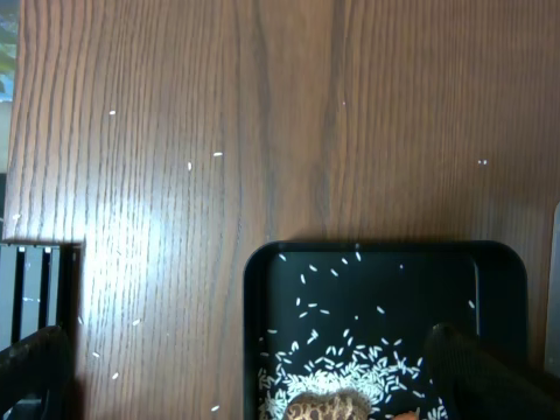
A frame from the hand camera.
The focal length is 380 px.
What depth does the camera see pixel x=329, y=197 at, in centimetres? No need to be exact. Around 30 cm
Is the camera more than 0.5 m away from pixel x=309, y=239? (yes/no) No
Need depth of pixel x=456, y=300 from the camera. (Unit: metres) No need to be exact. Around 0.30 m
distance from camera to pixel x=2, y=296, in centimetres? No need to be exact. Around 26 cm
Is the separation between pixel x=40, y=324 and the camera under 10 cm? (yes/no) No
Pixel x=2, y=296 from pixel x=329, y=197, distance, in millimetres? Around 258 mm
